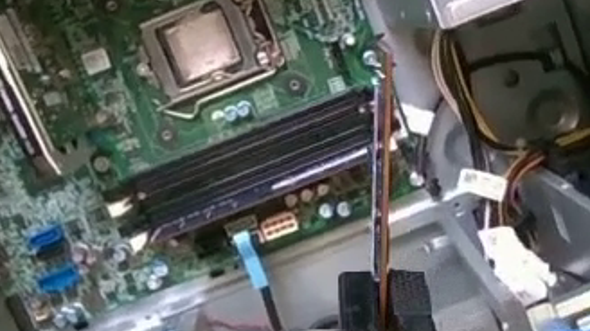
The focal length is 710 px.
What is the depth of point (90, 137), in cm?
38.1
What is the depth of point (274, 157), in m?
0.38
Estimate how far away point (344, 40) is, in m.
0.38
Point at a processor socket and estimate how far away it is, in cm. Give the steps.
Location: (213, 45)
Edges: (155, 75), (271, 24)
Span in the image = √((271 - 155)² + (75 - 24)²) = 127 px
True span ≈ 6.7 cm
Distance from the camera = focal length × true span / span in the image = 710 × 6.7 / 127 = 37.5 cm
